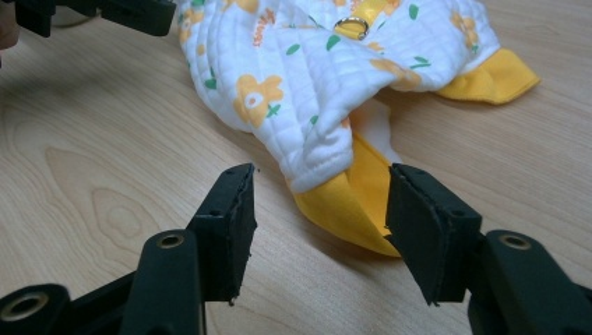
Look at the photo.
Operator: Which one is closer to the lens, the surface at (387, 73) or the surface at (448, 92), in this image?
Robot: the surface at (387, 73)
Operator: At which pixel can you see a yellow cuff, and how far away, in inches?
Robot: (349, 203), 4 inches
